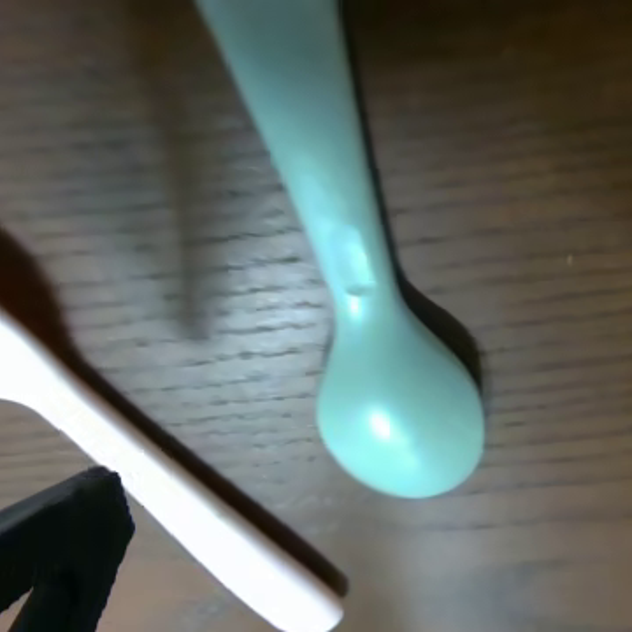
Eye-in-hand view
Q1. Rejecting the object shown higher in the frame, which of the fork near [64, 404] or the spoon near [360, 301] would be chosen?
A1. the fork

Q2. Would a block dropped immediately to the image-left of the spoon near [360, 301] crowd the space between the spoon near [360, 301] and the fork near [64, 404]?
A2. yes

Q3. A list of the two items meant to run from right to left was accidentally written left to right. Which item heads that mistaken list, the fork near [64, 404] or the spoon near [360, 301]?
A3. the fork

